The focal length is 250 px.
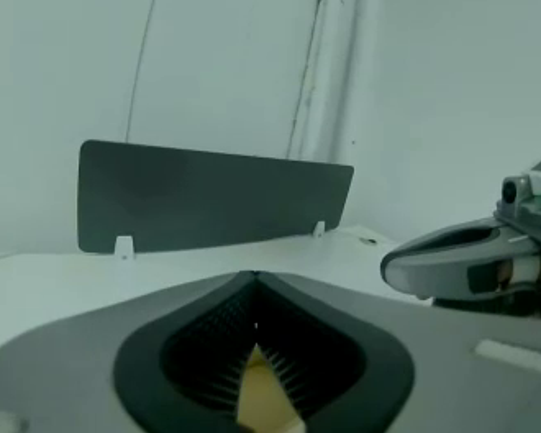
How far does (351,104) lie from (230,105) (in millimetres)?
466

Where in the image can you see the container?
[264,391]

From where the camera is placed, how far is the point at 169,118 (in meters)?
0.54

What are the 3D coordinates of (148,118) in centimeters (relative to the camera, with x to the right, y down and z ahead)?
(-28.9, -21.9, 50.7)

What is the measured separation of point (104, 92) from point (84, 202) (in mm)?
243

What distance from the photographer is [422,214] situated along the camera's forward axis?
86.2 cm

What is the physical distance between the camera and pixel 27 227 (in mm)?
433

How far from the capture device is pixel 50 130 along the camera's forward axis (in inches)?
15.22

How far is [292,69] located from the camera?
0.69 metres

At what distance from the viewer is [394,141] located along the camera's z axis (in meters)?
0.89

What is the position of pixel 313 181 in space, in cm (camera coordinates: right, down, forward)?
(13.2, -10.3, 74.0)

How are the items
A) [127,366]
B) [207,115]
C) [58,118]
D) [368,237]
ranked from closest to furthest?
[127,366] < [58,118] < [207,115] < [368,237]

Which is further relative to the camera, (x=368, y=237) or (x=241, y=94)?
(x=368, y=237)

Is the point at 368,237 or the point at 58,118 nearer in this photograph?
the point at 58,118

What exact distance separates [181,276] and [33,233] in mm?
369

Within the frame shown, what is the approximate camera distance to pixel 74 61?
13.92 inches

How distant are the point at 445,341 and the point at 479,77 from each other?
1011 millimetres

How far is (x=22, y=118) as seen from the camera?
0.34 m
